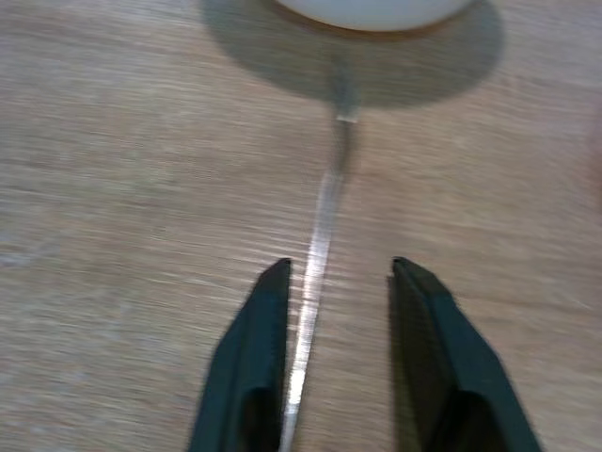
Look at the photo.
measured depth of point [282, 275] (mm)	93
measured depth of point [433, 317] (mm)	77
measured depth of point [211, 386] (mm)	68
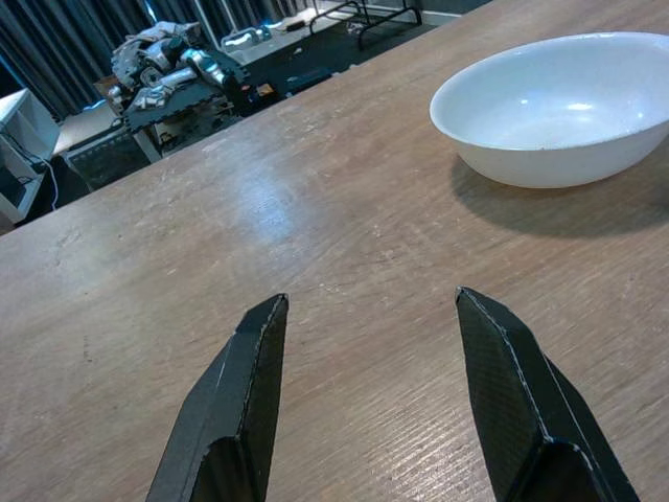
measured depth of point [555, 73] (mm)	298
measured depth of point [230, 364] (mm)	75
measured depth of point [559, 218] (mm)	231
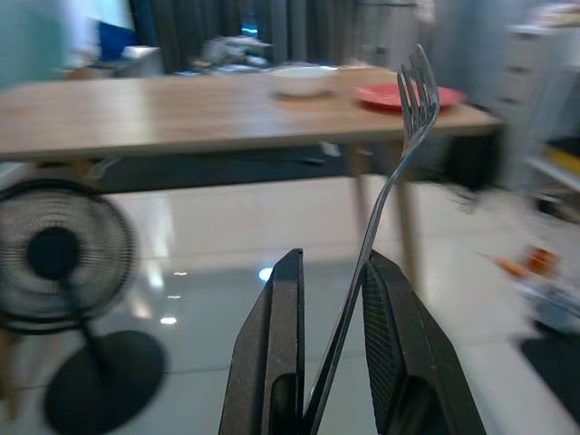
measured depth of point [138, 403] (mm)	861
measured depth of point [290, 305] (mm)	79
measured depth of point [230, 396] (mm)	70
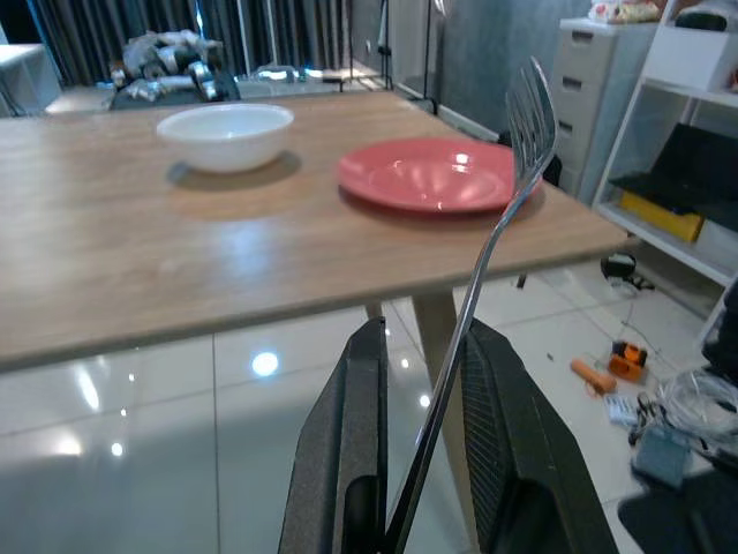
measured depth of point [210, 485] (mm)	903
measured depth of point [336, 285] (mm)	324
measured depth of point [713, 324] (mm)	1211
